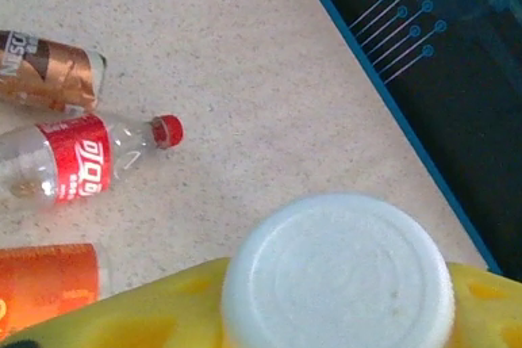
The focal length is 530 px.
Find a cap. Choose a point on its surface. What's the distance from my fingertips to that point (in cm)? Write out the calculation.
Where the fingertips would meet: pixel (337, 290), depth: about 9.3 cm
Cap: pixel (337, 293), depth: about 7.3 cm
Ahead = object depth - fingertip depth = 7.3 - 9.3 = -2.0 cm
Right of the fingertips: about 0.0 cm
Down from the fingertips: about -0.7 cm
Total distance = sqrt(ahead^2 + right^2 + down^2) = sqrt((-2.0)^2 + 0.0^2 + (-0.7)^2) = 2.1 cm
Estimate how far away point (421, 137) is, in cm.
84.3
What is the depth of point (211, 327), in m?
0.069
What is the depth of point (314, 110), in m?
0.701
